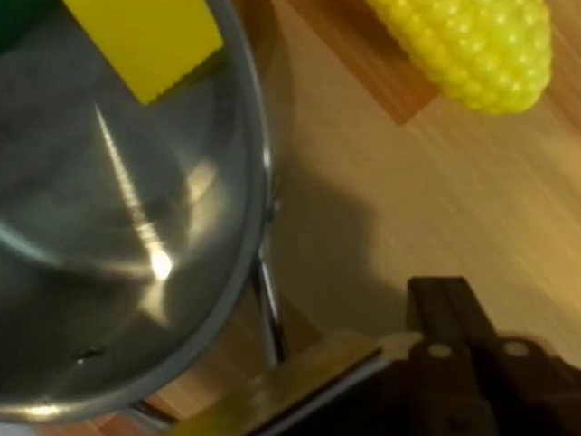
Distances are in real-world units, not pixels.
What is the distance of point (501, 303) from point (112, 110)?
122 mm

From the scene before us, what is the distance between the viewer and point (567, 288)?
0.579ft

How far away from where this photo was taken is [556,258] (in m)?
0.175

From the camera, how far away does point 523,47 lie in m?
0.133

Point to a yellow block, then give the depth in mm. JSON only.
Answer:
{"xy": [148, 14], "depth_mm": 155}

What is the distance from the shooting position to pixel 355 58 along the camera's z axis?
0.171m

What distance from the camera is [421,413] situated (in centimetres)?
9.7

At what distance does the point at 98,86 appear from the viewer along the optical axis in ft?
0.623

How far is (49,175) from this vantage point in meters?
0.201

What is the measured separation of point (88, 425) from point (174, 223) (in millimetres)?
90

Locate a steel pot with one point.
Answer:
(155,345)

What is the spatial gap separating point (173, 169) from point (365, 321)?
7.1cm

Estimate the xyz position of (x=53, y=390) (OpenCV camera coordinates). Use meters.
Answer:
(-0.055, 0.041, 0.158)

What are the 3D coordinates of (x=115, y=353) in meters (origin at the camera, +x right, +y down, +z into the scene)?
(-0.044, 0.034, 0.170)

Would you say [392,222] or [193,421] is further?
[392,222]

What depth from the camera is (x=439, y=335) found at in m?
0.132

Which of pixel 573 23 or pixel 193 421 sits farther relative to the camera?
pixel 573 23

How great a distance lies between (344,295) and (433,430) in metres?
0.102
